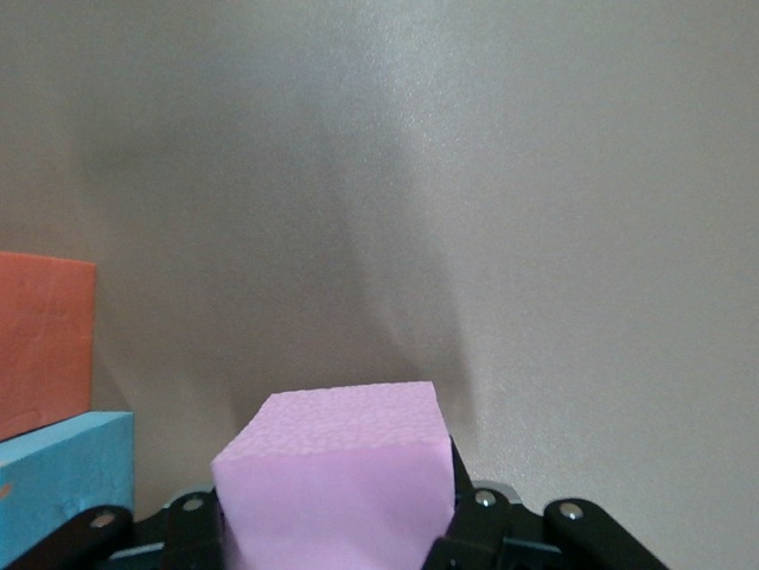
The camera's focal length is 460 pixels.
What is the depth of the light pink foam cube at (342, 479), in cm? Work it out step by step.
Actual span: about 5.8 cm
Opposite edges: (215, 485), (452, 474)
Span in the image = sqrt((452 - 215)^2 + (485 - 474)^2) = 237 px
Depth = focal length * actual span / span in the image = 460 * 5.8 / 237 = 11.3 cm
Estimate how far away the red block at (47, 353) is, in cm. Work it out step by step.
Actual span: about 5.8 cm
Opposite edges: (47, 258), (47, 424)
Span in the image = 424 - 258 = 166 px
Depth = focal length * actual span / span in the image = 460 * 5.8 / 166 = 16.1 cm
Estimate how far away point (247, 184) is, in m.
0.185
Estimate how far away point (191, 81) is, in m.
0.188
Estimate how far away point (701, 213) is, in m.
0.179
